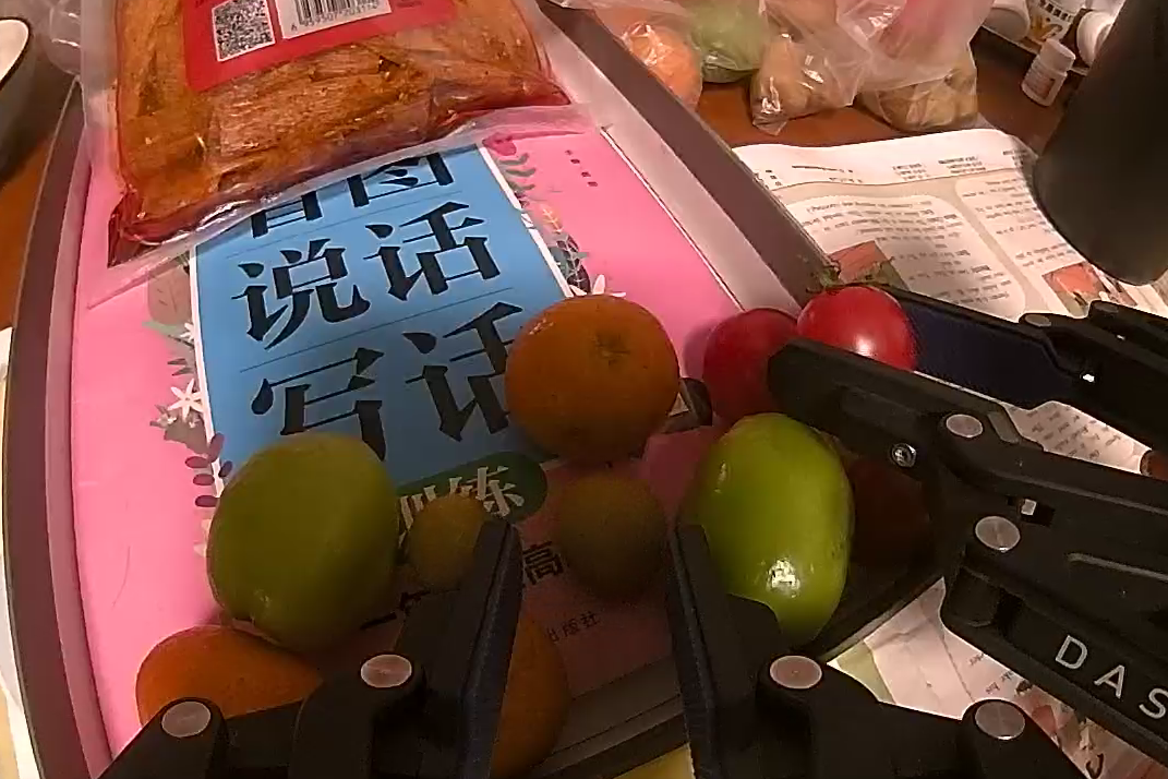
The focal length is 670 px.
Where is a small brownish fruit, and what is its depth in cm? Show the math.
Pixel: (614, 532)
Endpoints: (582, 476), (640, 592)
Apparent span = √((640 - 582)² + (592 - 476)²) = 130 px
True span ≈ 2.9 cm
Depth = focal length × true span / apparent span = 670 × 2.9 / 130 = 14.9 cm
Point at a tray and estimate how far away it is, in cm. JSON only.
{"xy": [27, 388], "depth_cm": 13.6}
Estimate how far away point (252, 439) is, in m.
0.16
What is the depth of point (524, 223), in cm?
22.1
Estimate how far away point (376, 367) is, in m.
0.18
